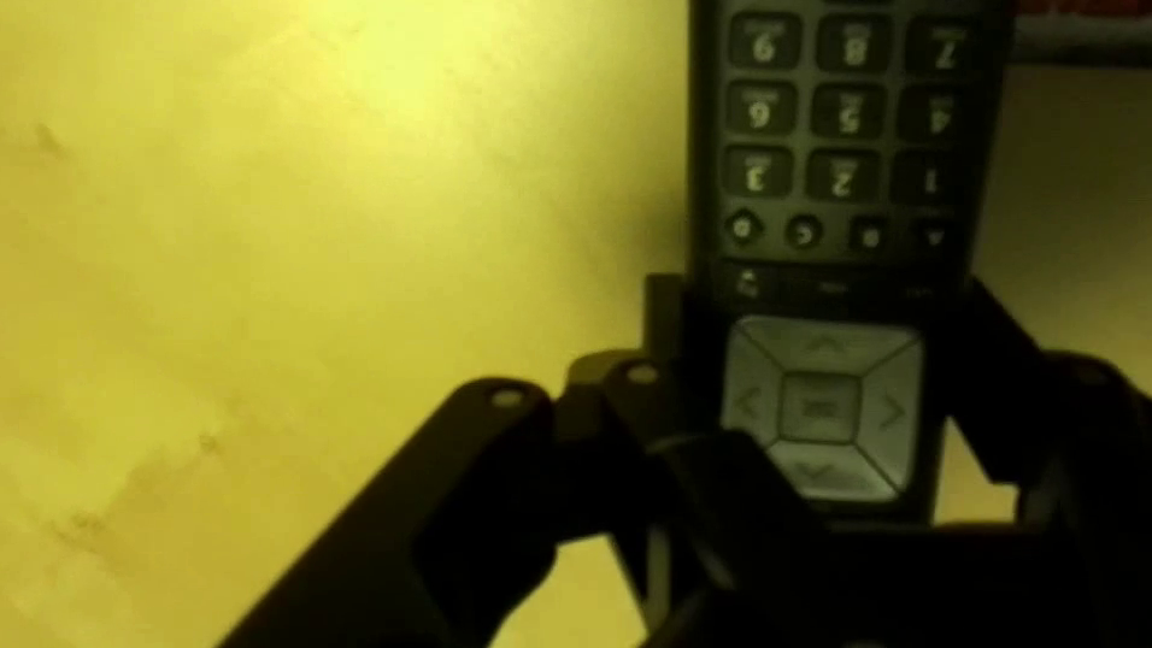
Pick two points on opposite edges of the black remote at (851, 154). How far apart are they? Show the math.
True span: about 4.4 cm
Edge pixels: (691, 154), (987, 154)
Span in the image = 987 - 691 = 296 px
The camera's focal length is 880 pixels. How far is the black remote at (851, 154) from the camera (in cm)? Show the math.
Depth = focal length * true span / span in the image = 880 * 4.4 / 296 = 13.1 cm
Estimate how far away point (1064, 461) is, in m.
0.097
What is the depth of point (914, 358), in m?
0.143
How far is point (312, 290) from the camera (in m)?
0.210
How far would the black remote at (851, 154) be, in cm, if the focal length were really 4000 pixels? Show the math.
Depth = focal length * true span / span in the image = 4000 * 4.4 / 296 = 59.5 cm
